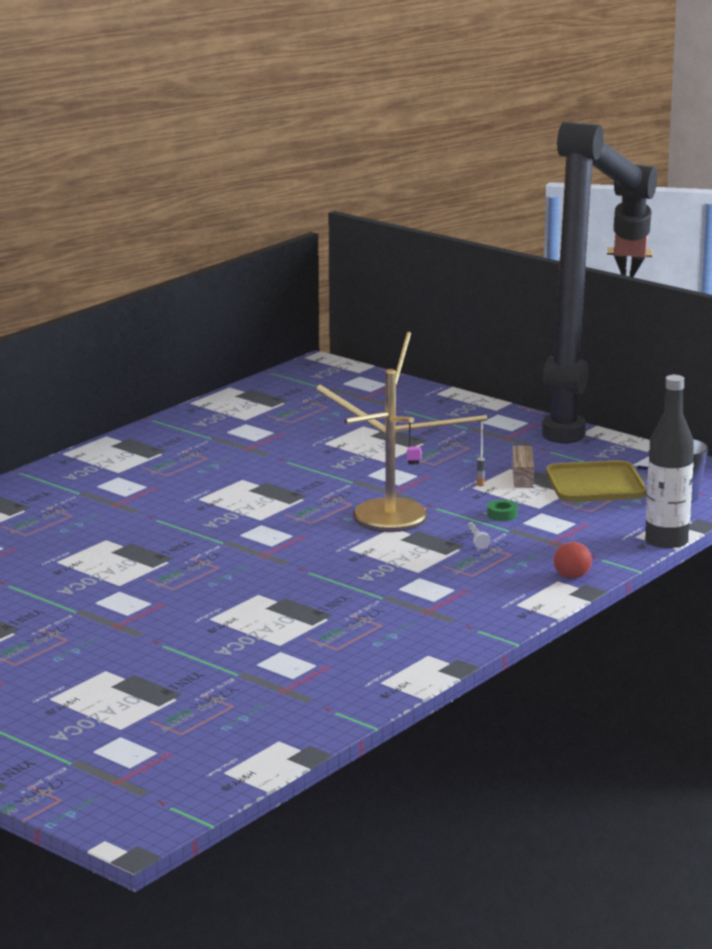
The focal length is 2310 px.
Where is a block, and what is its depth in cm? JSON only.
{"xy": [523, 467], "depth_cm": 424.5}
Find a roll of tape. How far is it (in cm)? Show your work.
Location: (502, 510)
Endpoints: (487, 510), (516, 510)
Span in the image = 516 - 487 = 29 px
Real span ≈ 5.3 cm
Depth = focal length × real span / span in the image = 2310 × 5.3 / 29 = 422.2 cm
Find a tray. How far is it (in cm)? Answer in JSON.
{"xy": [595, 481], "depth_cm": 428.1}
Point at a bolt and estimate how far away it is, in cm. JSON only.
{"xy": [479, 537], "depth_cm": 399.6}
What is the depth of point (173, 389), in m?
4.652
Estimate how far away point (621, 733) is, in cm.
480.4
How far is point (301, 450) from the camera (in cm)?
443.7
